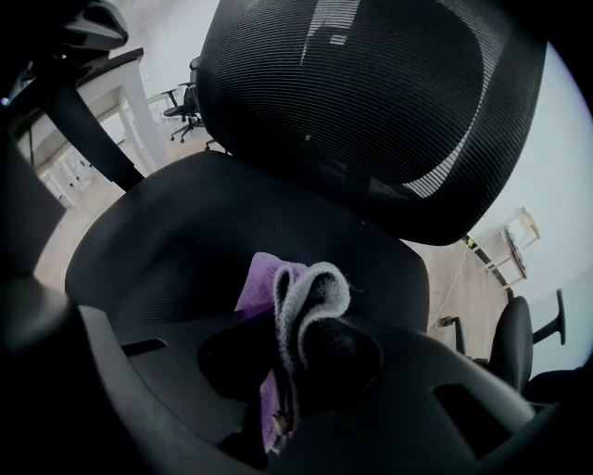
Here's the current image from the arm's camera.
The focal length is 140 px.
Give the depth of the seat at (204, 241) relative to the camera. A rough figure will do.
The distance between the lens and the seat at (204, 241) is 6 in.
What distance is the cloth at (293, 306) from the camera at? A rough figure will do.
Seen from the camera, the cloth at (293, 306) lies at a depth of 3 in.
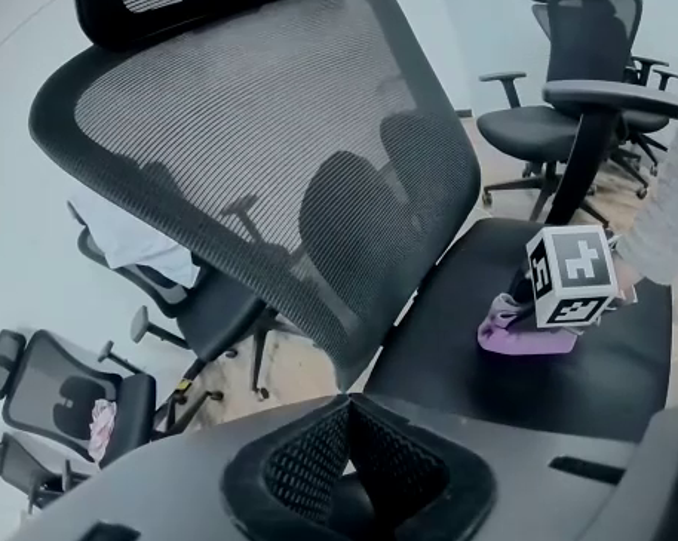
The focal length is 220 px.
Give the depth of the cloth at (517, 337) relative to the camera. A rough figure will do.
The distance between the lens and the cloth at (517, 337) is 10 in.
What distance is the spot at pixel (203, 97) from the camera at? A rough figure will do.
Seen from the camera, the spot at pixel (203, 97) lies at a depth of 7 in.
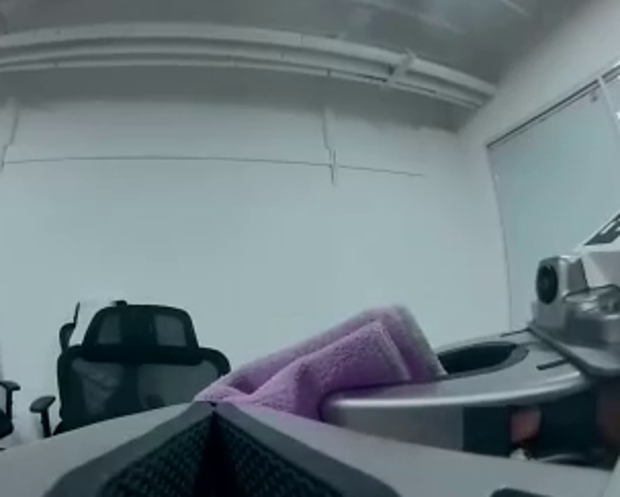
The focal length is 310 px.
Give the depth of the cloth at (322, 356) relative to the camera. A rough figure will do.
The distance between the lens and the cloth at (322, 356) is 6 in.
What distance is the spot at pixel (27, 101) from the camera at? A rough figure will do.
Seen from the camera, the spot at pixel (27, 101) lies at a depth of 61 in.
